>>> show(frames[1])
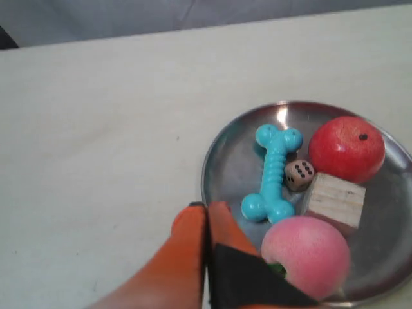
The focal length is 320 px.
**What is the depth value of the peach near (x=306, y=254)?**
10.9 inches

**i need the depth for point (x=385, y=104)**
18.9 inches

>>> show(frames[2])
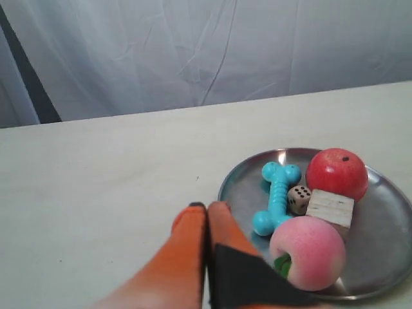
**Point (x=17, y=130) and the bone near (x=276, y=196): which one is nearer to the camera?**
the bone near (x=276, y=196)

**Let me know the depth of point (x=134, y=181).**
20.9 inches

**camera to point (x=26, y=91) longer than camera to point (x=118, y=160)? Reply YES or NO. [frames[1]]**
YES

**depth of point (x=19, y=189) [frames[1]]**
15.6 inches

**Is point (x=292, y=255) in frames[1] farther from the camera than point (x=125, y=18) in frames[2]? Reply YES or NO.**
NO

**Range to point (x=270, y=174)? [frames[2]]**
19.6 inches

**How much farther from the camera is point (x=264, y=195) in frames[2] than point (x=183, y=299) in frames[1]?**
16.8 inches

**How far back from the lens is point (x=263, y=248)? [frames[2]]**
16.1 inches

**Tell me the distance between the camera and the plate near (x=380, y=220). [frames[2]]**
17.2 inches

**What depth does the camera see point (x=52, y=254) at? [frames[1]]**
13.8 inches

